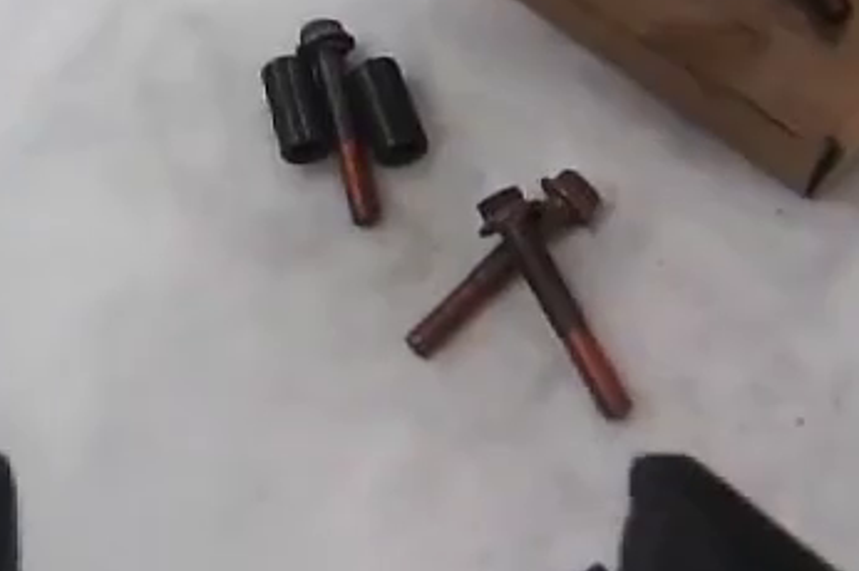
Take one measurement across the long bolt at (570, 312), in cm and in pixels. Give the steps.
Real size ~ 7.4 cm
Edges: (494, 197), (632, 407)
Size in pixels = sqrt((632 - 494)**2 + (407 - 197)**2) = 251 px
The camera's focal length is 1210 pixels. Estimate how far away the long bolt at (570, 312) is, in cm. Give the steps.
Depth = focal length * real size / size in pixels = 1210 * 7.4 / 251 = 35.7 cm
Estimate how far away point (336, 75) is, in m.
0.404
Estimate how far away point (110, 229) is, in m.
0.413
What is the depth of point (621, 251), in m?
0.375
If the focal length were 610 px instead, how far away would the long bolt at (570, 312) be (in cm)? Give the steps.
Depth = focal length * real size / size in pixels = 610 * 7.4 / 251 = 18.0 cm
